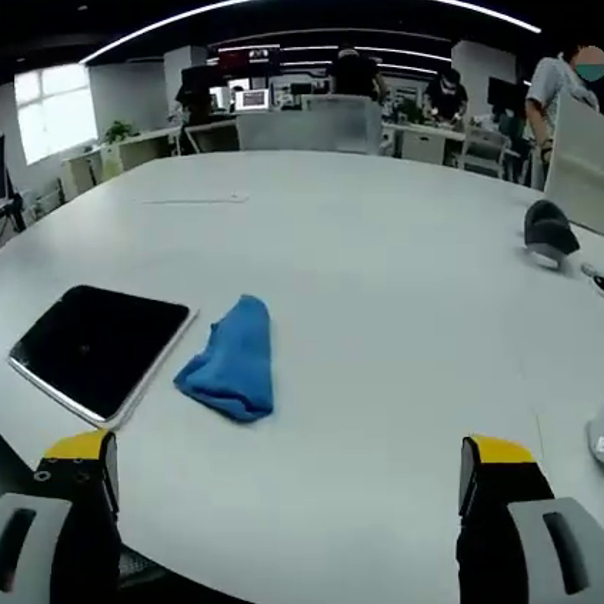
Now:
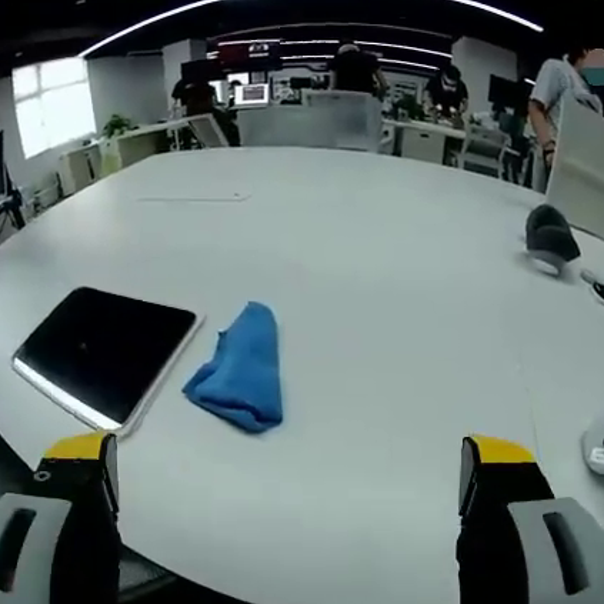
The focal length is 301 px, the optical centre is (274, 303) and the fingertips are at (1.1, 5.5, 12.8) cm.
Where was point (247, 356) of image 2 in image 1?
[239, 348]
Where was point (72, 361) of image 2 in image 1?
[66, 357]
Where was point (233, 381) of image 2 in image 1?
[224, 373]
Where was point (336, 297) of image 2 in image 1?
[331, 293]
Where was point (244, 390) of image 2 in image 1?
[235, 381]
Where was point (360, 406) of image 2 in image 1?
[355, 399]
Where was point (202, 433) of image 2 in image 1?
[193, 425]
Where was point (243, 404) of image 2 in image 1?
[234, 394]
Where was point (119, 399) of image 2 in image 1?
[111, 392]
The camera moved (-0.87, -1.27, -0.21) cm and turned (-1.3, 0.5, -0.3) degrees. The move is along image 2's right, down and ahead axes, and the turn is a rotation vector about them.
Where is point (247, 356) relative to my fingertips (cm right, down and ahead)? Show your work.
Match in image 1: (239, 348)
Lens distortion: small
Without the rotation = (239, 348) rotated by (1.3, -0.5, 0.3) degrees = (236, 341)
Parallax in y = 341 - 356 = -15 px
Pixels from centre = 341 - 303 = 38 px
Depth = (focal length × move down - pixels from centre × move ahead) / parallax = (301 × (-1.27) - 38 × (-0.21)) / (-15) = (-382.27 - (-7.98)) / (-15) = -374.29 / (-15) = 25.0 cm
Right of the camera = (x - centre x) × depth / focal length = (247 - 274) × 25.0 / 301 = -2.2 cm
Down from the camera = (y - centre y) × depth / focal length = (356 - 303) × 25.0 / 301 = 4.4 cm
From the fingertips = (right, down, depth) - fingertips = (-2.2, 4.4, 25.0) - (1.1, 5.5, 12.8) = (-3.3, -1.1, 12.2) cm
Would closing now pinch that exact spot? no
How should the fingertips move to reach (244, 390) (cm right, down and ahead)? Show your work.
Match in image 1: (235, 381)
Lens distortion: small
Without the rotation = (235, 381) rotated by (1.3, -0.5, 0.3) degrees = (232, 374)
Parallax in y = 374 - 390 = -16 px
Pixels from centre = 374 - 303 = 71 px
Depth = (focal length × move down - pixels from centre × move ahead) / parallax = (301 × (-1.27) - 71 × (-0.21)) / (-16) = (-382.27 - (-14.91)) / (-16) = -367.36 / (-16) = 23.0 cm
Right of the camera ≈ -2.3 cm
Down from the camera ≈ 6.8 cm
From the fingertips = (right, down, depth) - fingertips = (-2.3, 6.8, 23.0) - (1.1, 5.5, 12.8) = (-3.4, 1.3, 10.2) cm
Would closing now pinch that exact spot? no
